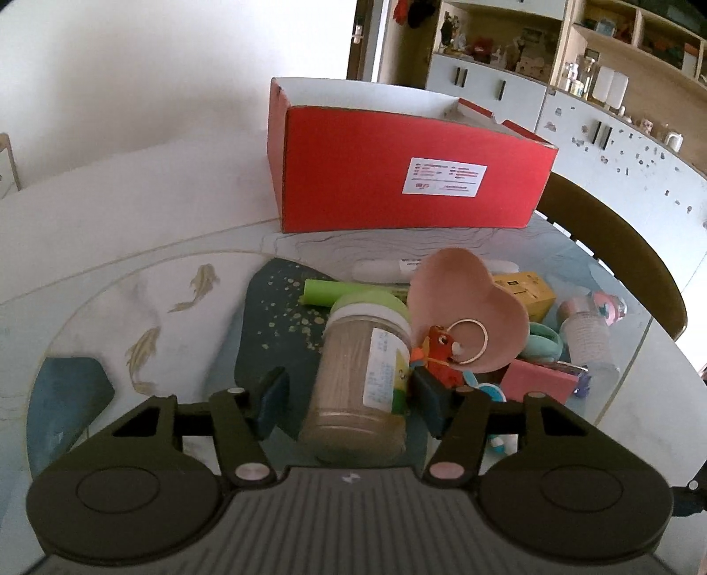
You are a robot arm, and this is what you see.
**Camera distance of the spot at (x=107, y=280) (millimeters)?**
190 millimeters.

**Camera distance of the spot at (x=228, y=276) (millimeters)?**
209 millimeters.

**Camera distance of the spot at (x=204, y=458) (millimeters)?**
118 millimeters.

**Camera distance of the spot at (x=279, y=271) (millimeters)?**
219 millimeters.

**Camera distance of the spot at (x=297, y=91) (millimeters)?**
342 millimeters.

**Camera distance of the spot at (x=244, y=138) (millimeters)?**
427 millimeters.

